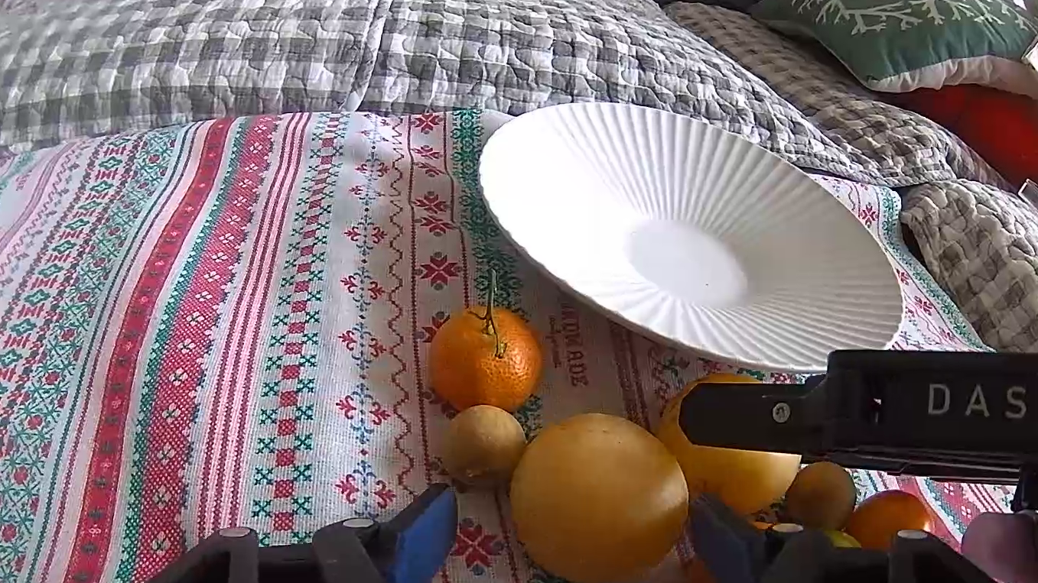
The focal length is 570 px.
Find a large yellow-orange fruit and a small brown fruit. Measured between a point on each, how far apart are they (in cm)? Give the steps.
Large yellow-orange fruit: at (598, 500), depth: about 14.7 cm
Small brown fruit: at (483, 445), depth: about 16.6 cm
Difference in the image plane: about 3.5 cm
Depth difference = 16.6 - 14.7 = 1.9 cm
Distance = sqrt(difference in the image plane^2 + depth difference^2) = sqrt(3.5^2 + 1.9^2) = 4.0 cm
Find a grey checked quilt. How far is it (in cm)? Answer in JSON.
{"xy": [284, 27], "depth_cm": 27.6}
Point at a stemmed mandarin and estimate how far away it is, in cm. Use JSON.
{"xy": [484, 358], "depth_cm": 17.8}
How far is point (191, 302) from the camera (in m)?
0.185
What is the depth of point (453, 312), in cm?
21.8
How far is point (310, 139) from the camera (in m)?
0.265
